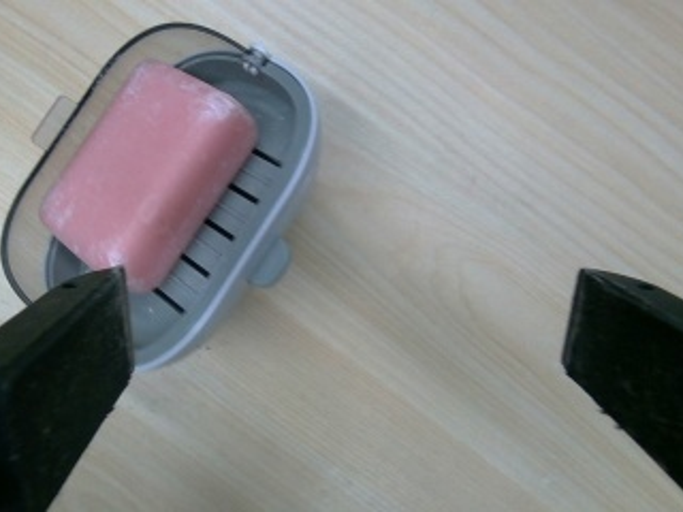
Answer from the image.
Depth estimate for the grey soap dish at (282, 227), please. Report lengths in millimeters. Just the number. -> 187
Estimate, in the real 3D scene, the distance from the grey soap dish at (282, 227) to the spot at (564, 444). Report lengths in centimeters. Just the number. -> 17.3
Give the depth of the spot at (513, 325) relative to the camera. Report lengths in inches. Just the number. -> 9.1
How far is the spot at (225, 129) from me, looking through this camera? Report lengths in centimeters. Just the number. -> 16.8
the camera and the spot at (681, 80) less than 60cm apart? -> yes
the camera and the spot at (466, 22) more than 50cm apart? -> no
